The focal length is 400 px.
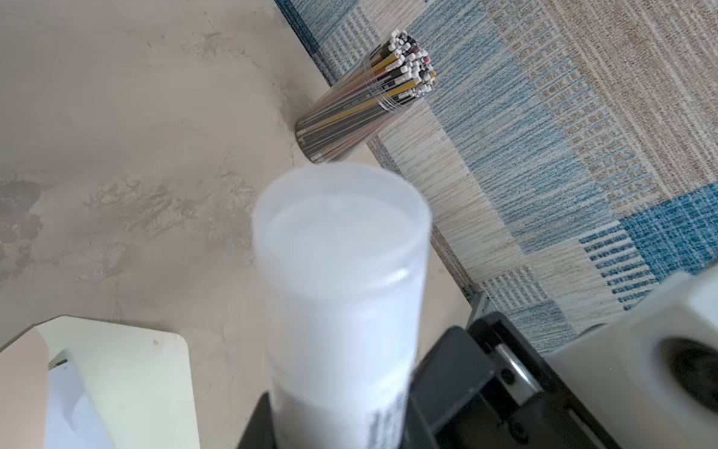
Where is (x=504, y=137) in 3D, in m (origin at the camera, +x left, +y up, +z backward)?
(-0.223, 0.129, -0.628)

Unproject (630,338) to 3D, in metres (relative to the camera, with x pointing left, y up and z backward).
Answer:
(-0.073, -0.028, -0.116)

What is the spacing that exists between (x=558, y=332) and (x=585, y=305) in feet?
0.231

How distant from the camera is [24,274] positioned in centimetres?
28.8

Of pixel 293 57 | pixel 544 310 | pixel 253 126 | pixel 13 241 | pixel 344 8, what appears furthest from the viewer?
pixel 544 310

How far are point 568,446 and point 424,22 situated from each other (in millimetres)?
596

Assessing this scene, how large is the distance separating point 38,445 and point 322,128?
0.399 metres

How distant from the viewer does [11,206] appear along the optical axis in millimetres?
295

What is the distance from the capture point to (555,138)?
59.4 cm

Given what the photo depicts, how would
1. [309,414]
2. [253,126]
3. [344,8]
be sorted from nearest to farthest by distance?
1. [309,414]
2. [253,126]
3. [344,8]

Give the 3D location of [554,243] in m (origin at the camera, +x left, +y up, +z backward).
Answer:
(-0.307, -0.024, -0.661)

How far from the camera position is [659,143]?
53.9 cm

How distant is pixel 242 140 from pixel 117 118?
140 millimetres

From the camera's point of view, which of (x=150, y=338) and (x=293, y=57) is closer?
(x=150, y=338)

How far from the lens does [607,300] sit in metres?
0.659

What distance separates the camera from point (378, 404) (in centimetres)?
6.6

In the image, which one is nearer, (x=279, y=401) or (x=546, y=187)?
(x=279, y=401)

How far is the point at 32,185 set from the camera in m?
0.308

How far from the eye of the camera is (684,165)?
53.8cm

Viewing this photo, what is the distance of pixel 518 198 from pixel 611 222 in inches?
5.07

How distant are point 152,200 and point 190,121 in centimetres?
10.6

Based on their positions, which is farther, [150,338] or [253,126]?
[253,126]

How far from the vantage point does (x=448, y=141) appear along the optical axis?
26.54 inches
